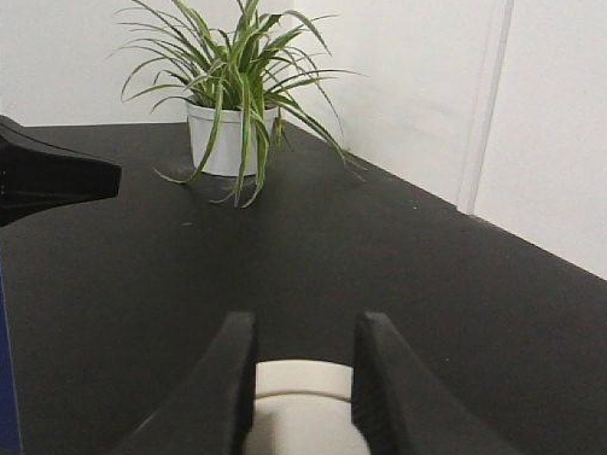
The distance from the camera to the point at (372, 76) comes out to 129.4cm.
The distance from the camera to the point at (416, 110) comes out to 117.2cm.
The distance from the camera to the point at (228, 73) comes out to 105.6cm.
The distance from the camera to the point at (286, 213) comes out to 99.0cm.
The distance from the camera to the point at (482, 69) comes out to 99.7cm.
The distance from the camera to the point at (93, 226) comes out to 88.0cm.
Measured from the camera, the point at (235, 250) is 84.3cm away.
